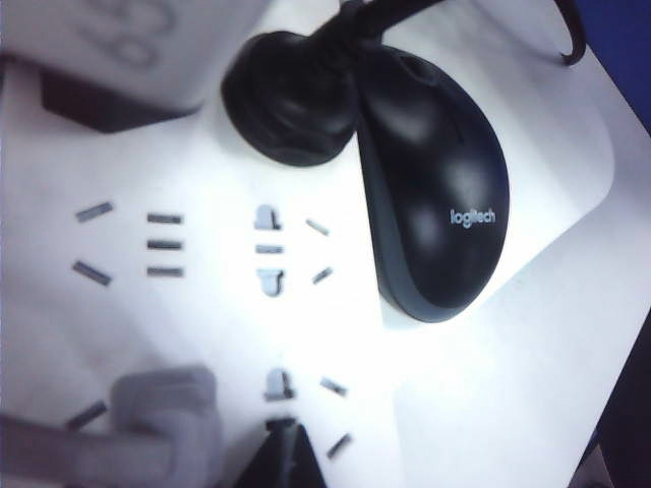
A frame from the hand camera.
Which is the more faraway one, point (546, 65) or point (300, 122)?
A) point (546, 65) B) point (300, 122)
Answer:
A) point (546, 65)
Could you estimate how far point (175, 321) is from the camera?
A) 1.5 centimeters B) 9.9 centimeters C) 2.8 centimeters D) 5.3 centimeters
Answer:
B) 9.9 centimeters
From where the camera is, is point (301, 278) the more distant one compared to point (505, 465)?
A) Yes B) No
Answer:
B) No
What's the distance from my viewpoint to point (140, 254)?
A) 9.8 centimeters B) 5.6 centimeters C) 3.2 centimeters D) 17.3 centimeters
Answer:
A) 9.8 centimeters
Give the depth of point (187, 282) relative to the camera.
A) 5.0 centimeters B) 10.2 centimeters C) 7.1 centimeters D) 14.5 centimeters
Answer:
B) 10.2 centimeters
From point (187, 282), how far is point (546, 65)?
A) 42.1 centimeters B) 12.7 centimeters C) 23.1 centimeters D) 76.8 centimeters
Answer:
C) 23.1 centimeters
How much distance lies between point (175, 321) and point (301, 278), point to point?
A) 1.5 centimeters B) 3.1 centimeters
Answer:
B) 3.1 centimeters
